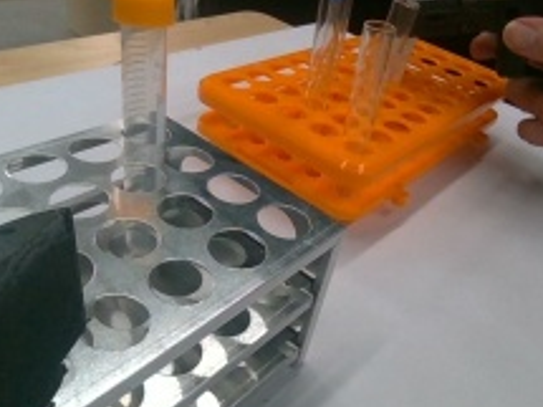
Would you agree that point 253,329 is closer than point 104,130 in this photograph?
Yes

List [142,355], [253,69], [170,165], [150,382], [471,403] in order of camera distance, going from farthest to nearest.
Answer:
[253,69] > [471,403] > [170,165] > [150,382] > [142,355]

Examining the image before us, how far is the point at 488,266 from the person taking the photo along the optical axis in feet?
1.027

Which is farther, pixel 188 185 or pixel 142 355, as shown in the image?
pixel 188 185

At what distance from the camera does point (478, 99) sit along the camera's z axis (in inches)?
15.51

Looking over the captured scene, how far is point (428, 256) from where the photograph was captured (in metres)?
0.310

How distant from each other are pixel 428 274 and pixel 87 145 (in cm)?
19.0

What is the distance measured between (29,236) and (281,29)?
2.005 ft

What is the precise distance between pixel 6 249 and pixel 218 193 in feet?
0.406

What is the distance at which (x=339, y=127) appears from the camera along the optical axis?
31.4cm

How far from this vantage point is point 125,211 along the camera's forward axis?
0.177m

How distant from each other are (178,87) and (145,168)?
24.5 cm

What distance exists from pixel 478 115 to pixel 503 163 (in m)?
0.054

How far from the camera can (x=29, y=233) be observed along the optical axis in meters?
0.077

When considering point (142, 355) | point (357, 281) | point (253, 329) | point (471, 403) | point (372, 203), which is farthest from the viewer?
point (372, 203)

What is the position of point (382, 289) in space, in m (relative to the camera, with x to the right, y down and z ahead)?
(0.058, 0.044, 0.280)

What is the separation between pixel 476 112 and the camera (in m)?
0.385

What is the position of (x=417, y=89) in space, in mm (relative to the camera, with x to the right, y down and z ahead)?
(104, -81, 388)

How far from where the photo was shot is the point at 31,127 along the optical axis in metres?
0.345

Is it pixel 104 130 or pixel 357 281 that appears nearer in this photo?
pixel 104 130

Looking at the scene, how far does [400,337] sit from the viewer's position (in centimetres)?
25.5

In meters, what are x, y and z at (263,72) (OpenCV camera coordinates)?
(-0.005, -0.086, 0.361)

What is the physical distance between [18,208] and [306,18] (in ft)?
4.391
